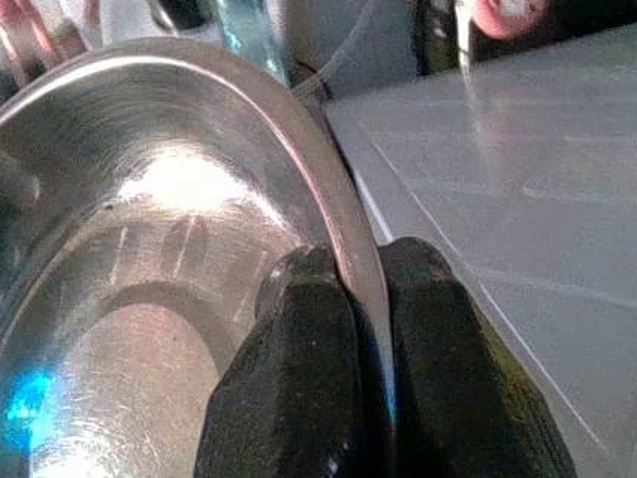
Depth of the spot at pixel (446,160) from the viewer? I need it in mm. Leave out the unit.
498
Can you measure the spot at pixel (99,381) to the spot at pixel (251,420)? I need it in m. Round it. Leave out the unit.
0.10
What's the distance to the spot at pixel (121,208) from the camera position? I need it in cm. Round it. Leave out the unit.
16
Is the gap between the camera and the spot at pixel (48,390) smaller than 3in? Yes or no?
No.
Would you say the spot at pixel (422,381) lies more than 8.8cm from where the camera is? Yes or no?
No.
